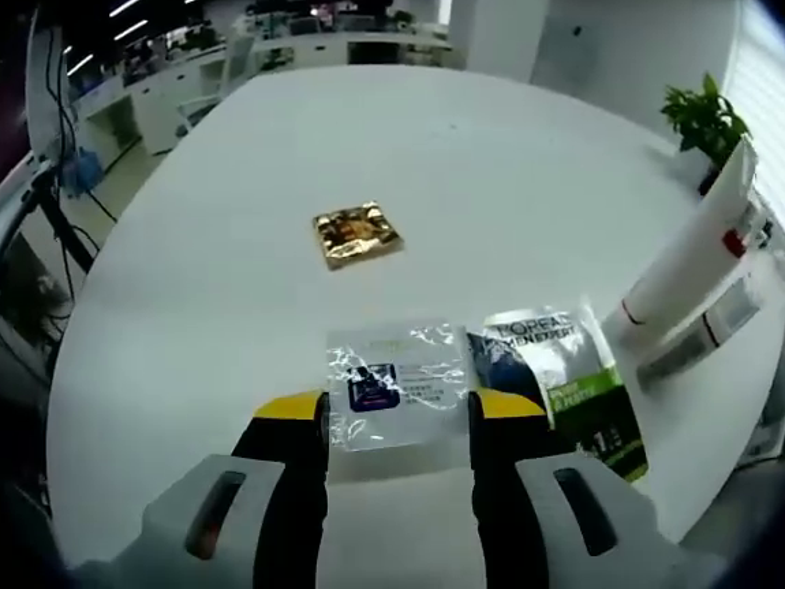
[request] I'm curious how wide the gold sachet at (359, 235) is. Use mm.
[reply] I'd estimate 63mm.
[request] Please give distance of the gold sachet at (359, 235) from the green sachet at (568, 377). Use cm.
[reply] That's roughly 19.5cm.
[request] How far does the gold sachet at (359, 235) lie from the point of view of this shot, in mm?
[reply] It's roughly 239mm from the lens.
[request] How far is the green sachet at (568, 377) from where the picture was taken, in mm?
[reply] 159mm, roughly.
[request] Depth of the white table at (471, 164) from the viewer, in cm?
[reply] Close to 33.4cm.
